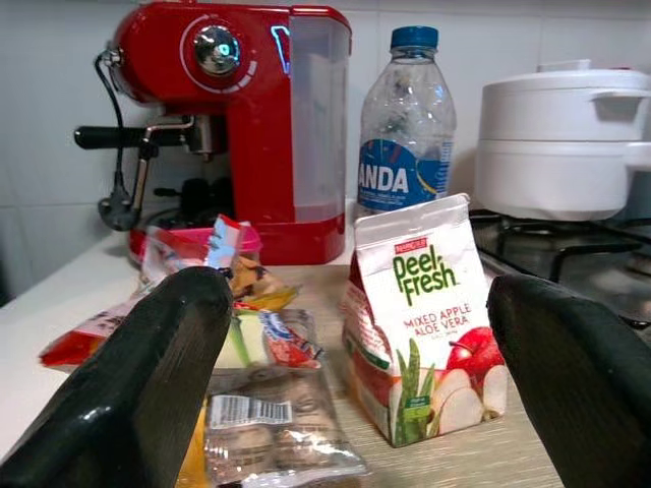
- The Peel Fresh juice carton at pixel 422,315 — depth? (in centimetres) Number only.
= 20.3
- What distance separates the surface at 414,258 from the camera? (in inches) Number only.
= 8.1
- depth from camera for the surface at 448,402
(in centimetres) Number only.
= 19.6
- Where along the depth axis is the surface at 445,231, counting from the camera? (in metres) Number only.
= 0.209
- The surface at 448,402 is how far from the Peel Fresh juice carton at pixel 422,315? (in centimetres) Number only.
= 4.2
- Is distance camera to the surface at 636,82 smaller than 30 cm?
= No
